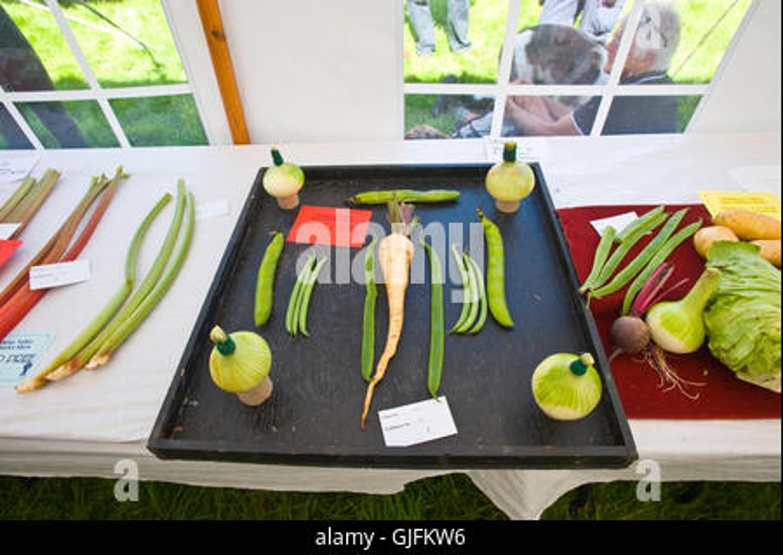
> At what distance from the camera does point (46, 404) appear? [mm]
740
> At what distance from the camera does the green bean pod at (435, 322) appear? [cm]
78.3
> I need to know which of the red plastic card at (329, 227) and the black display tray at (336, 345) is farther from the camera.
red plastic card
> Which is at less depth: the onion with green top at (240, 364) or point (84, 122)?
onion with green top at (240, 364)
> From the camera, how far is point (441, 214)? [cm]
96.7
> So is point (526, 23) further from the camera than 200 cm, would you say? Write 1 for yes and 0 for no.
0
